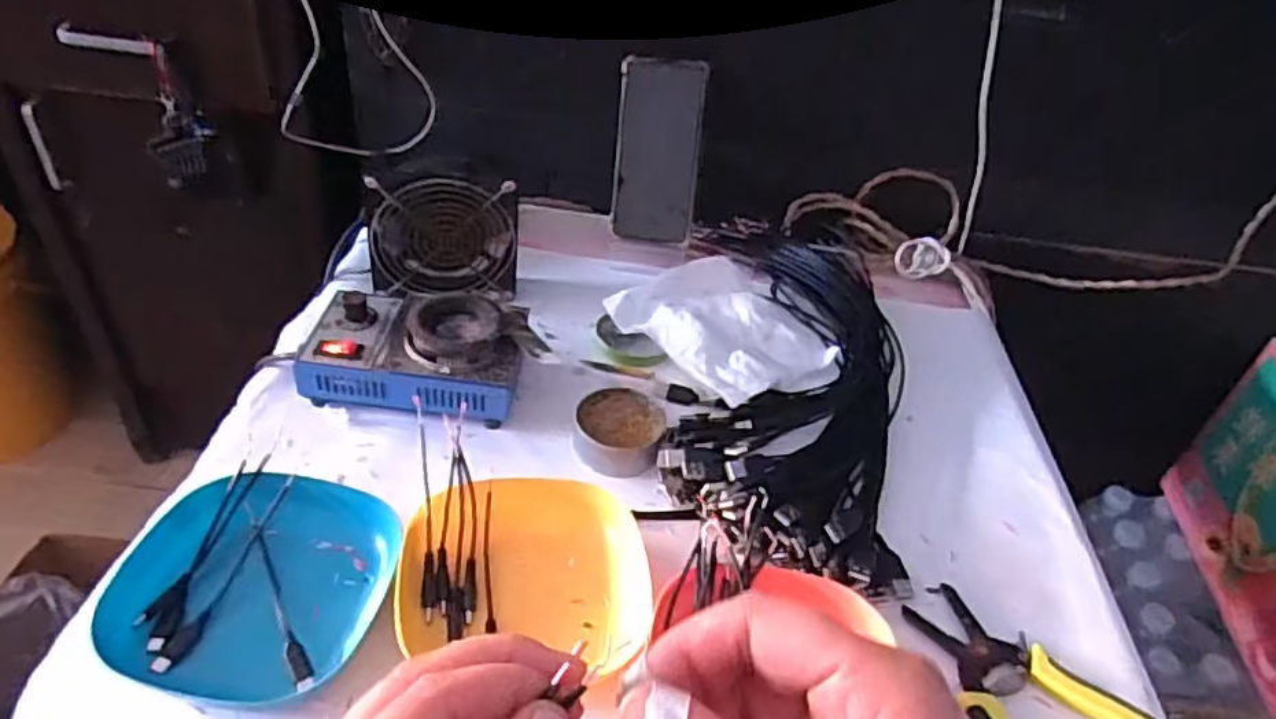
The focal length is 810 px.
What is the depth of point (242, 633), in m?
0.442
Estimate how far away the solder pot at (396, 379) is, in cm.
60.2
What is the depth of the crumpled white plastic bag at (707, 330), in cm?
68.0
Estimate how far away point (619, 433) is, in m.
0.564
